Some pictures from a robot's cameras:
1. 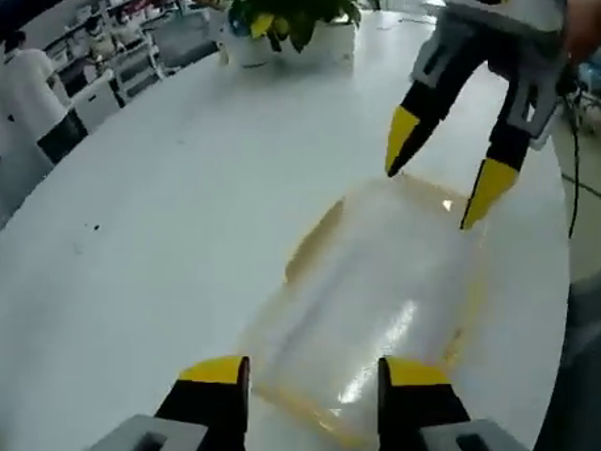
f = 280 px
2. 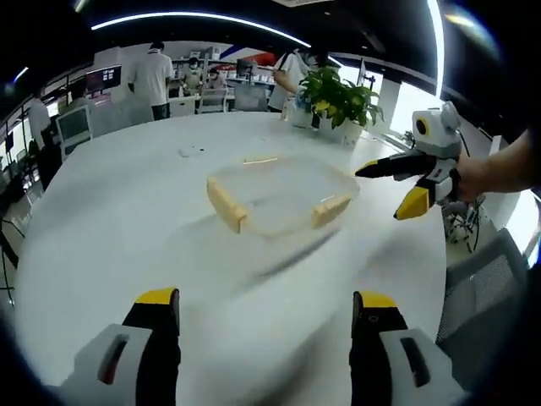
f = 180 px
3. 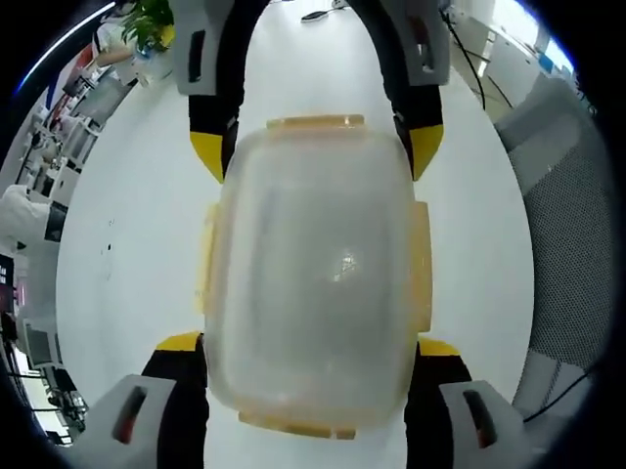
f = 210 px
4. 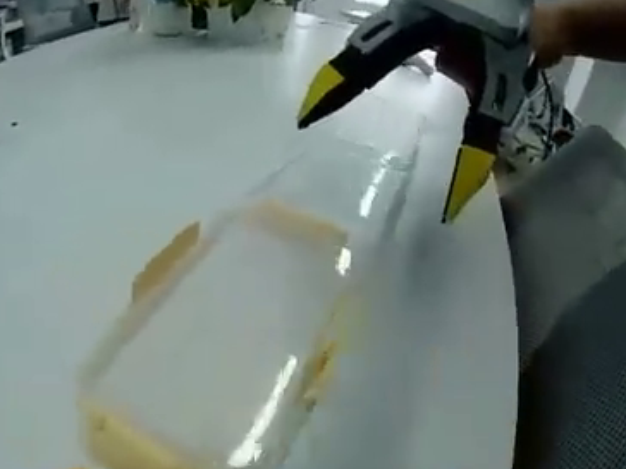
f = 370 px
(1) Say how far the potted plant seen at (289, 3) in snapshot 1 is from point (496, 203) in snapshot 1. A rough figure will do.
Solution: about 21 inches
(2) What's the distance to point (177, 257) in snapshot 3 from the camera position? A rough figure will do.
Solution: about 8 inches
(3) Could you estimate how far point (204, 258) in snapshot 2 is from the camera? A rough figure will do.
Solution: about 7 inches
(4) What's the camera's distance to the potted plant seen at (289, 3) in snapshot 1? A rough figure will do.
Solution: about 18 inches
